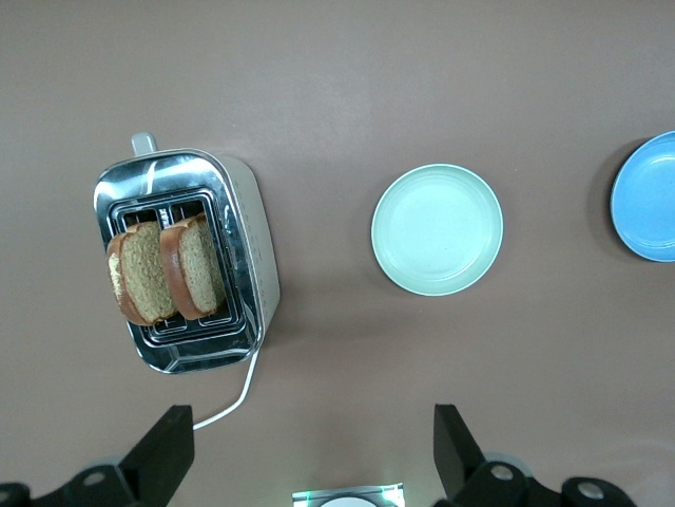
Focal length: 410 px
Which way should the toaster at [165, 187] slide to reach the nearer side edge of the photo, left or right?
left
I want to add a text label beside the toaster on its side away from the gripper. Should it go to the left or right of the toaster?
left
